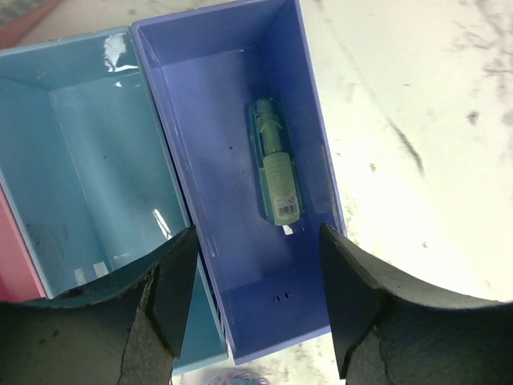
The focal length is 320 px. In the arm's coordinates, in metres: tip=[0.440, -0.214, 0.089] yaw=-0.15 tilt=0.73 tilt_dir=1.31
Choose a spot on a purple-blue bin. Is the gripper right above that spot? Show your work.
Purple-blue bin: pixel (214, 59)
Where the gripper would land: (248, 205)
Offset right in the picture ≈ -0.022 m
Offset up in the picture ≈ 0.097 m
Picture right, in the arm's axes = (cos(yaw), sin(yaw)) = (cos(-0.15), sin(-0.15)) = (0.989, -0.149)
Picture up, in the arm's axes = (-sin(yaw), cos(yaw)) = (0.149, 0.989)
Move = offset right × picture right + offset up × picture up = -0.022 × (0.989, -0.149) + 0.097 × (0.149, 0.989) = (-0.007, 0.099) m
New position = tip + move = (0.440, -0.214) + (-0.007, 0.099) = (0.433, -0.115) m
Distance to move = √((-0.007)² + 0.099²) = 0.099 m
Lined up (within 0.02 m)? 0.099 ≥ 0.02, so no
